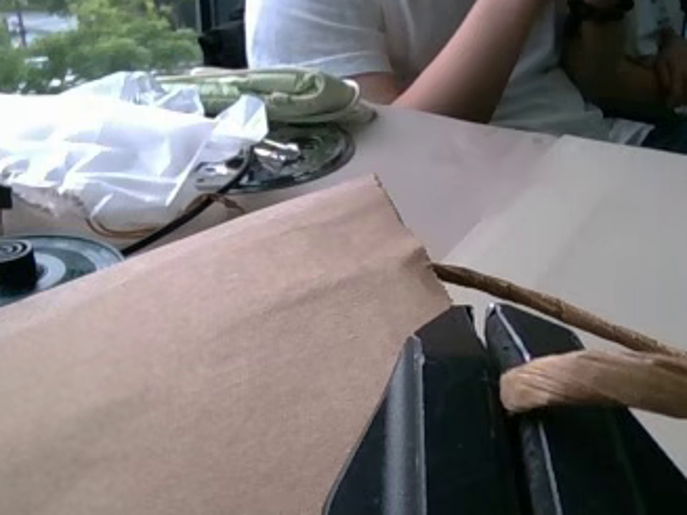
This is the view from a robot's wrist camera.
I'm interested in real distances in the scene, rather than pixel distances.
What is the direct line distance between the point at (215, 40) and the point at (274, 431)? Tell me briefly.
About 84.7 centimeters apart.
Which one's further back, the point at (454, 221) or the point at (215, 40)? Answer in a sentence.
The point at (215, 40) lies farther out.
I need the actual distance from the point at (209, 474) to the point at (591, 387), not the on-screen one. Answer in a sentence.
It comes to 6.8 centimeters.
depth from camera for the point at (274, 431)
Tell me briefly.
Depth: 12.1 centimeters.
